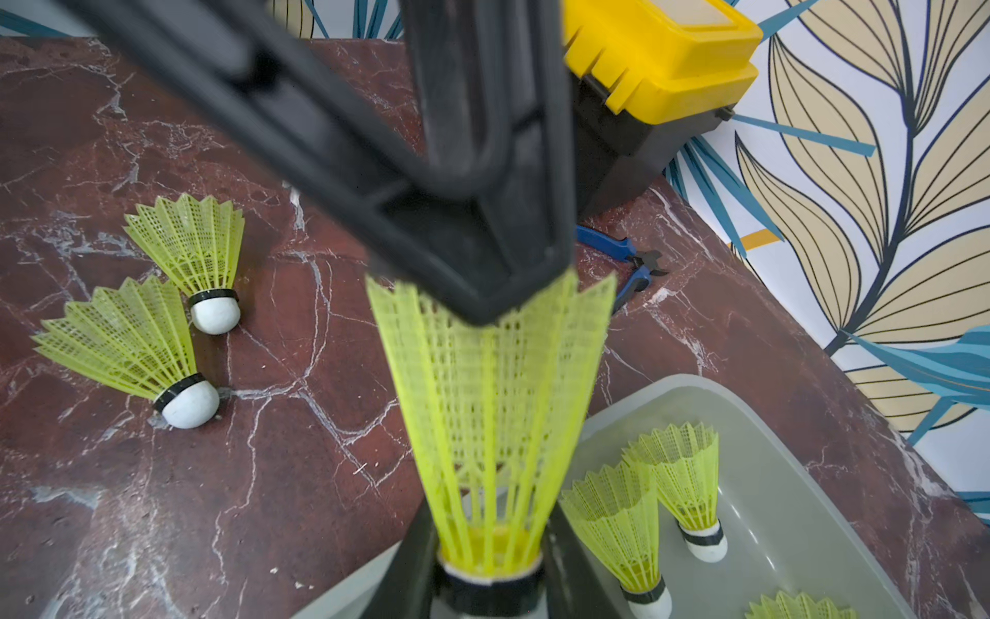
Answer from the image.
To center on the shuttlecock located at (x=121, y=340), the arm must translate left.
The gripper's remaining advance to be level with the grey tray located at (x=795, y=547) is 8.6 cm.
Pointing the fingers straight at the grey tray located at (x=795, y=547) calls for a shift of 21.6 cm right and 16.2 cm down.
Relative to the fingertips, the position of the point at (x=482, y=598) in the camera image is lower.
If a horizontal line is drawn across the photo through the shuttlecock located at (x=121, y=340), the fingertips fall below it.
